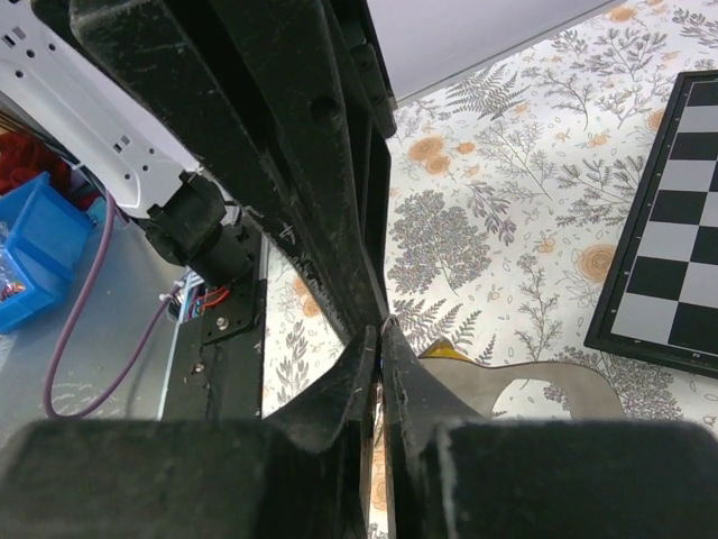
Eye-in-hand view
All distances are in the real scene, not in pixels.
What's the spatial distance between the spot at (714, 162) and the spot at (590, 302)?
About 15.6 centimeters.

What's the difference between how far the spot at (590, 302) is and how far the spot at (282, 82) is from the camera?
Around 26.4 centimeters deeper.

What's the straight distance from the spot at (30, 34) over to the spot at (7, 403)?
roughly 51.1 centimeters

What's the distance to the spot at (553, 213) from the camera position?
Somewhere near 45.3 centimeters.

